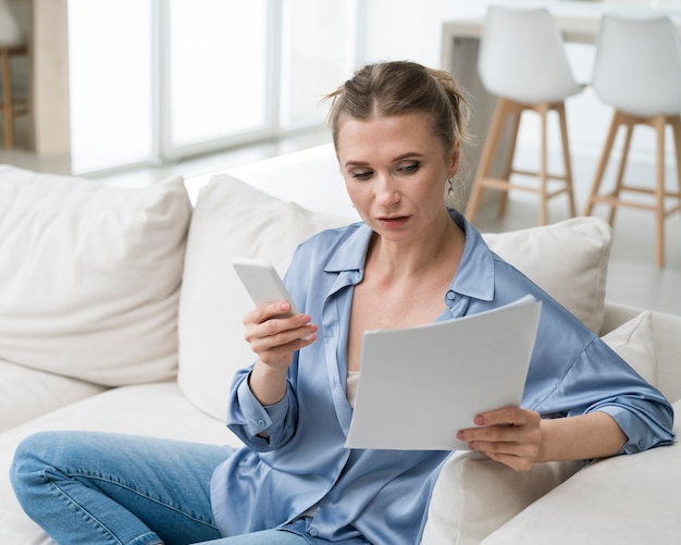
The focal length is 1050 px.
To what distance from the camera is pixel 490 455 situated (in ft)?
4.11

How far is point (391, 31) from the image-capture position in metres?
7.40

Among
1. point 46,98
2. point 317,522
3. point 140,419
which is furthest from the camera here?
point 46,98

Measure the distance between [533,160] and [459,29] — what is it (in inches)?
66.0

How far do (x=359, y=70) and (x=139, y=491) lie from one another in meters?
0.71

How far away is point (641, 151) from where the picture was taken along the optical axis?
650cm

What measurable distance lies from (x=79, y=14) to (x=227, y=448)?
150 inches

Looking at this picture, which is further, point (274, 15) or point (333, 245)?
point (274, 15)

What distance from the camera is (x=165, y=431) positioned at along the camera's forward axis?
2.02 meters

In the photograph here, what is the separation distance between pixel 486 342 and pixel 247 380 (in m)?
0.49

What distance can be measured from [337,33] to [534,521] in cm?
634

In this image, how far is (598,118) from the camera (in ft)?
21.9

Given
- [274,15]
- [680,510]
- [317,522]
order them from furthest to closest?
[274,15] > [317,522] > [680,510]

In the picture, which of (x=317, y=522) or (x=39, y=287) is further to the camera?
(x=39, y=287)

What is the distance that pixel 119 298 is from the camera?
2219 mm

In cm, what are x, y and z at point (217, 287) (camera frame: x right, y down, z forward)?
(-25, 3, 211)

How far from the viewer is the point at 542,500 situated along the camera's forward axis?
4.27ft

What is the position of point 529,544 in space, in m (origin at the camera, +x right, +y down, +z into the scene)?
(0.22, 0.31, 1.20)

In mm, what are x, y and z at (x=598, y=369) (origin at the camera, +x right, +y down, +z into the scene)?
(346, 130, 1410)

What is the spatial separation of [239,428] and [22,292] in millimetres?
920

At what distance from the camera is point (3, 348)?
229 centimetres

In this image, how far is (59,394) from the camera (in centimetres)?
223

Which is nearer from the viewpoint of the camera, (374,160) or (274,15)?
(374,160)
